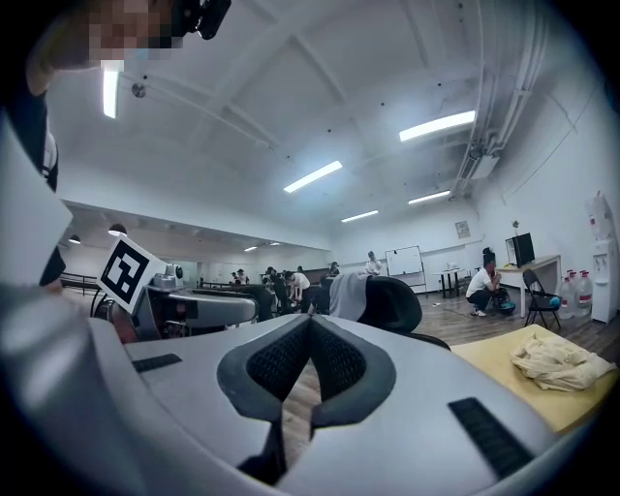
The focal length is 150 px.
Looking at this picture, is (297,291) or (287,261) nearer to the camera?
(297,291)

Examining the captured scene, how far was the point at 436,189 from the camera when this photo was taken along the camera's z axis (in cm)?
358.2

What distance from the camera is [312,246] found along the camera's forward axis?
17.839 feet

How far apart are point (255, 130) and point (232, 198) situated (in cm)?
169.6

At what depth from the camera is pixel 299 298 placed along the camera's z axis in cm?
345.1

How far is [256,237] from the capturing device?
379.7cm

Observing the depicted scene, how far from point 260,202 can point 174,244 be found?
3.719 metres

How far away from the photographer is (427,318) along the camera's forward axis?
2.389m

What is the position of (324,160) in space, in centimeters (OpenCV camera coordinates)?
(29.7, -198.1, 315.9)

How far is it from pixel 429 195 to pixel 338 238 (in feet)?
11.852

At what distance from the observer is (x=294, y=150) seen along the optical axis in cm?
287.7

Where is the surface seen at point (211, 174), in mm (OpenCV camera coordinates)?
(-2367, -1661, 2902)

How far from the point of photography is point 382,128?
2.273 meters

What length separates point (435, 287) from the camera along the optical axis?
12.791 feet

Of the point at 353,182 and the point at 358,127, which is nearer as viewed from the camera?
the point at 358,127

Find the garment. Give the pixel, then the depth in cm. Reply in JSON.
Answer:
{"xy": [347, 294], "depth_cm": 37.1}

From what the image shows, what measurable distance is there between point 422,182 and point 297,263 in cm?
513.6

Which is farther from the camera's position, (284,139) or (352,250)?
(352,250)
